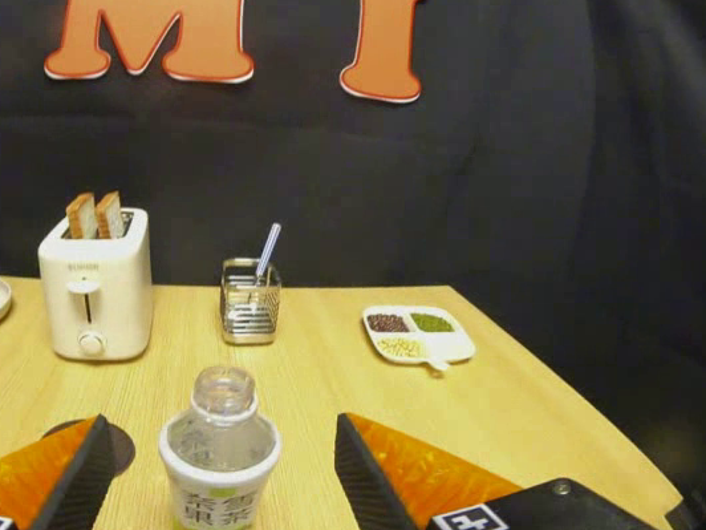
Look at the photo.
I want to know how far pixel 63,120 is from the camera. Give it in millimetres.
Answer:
562 millimetres
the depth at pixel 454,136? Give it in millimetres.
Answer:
783 millimetres
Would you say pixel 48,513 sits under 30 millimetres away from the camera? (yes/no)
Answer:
No
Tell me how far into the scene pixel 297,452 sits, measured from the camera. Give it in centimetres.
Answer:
36.6 centimetres
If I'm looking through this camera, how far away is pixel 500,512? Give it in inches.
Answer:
3.2 inches
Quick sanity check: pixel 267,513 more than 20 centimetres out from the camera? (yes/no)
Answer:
Yes
